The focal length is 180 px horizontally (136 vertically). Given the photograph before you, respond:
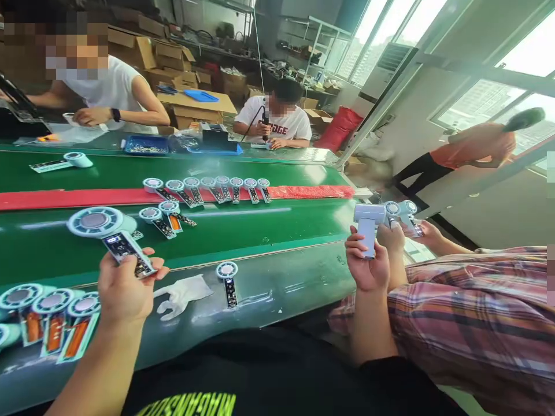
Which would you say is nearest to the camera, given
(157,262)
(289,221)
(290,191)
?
(157,262)

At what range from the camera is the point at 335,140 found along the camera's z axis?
9.092 feet

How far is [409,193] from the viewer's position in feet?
7.660

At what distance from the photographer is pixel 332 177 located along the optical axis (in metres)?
1.285

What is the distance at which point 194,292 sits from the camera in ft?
1.747

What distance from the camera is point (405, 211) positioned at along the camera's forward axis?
0.539m

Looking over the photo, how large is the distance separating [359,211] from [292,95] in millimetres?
1007

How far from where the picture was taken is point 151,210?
2.287 feet

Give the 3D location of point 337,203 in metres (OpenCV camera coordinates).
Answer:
(0.327, -0.032, 0.959)

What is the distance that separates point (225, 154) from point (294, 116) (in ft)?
1.855

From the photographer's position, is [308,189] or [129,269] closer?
[129,269]

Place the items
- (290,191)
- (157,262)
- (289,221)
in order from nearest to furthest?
(157,262) < (289,221) < (290,191)

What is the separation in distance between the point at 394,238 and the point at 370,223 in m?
0.179

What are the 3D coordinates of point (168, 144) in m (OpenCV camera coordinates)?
(-0.562, -0.440, 1.008)

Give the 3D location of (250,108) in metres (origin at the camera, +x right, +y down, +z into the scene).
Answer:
(-0.163, -0.824, 1.155)

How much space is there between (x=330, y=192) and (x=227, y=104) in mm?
2388

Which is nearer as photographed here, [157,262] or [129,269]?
[129,269]

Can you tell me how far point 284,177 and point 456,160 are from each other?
1.816m

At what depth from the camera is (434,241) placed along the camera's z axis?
1.647ft

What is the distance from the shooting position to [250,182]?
0.841 meters

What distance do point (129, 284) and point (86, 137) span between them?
106.4 centimetres

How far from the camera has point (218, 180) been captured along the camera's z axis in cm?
82.3
